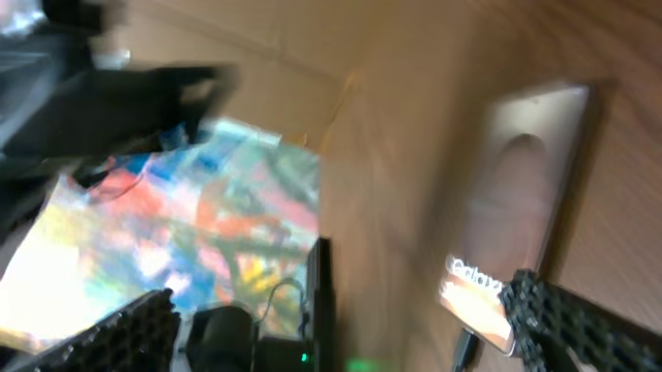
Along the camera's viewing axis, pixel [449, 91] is 338 mm out.
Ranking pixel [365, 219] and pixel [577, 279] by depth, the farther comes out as pixel [365, 219].
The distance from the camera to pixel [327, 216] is 628 mm.
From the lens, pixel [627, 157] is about 162 mm away.
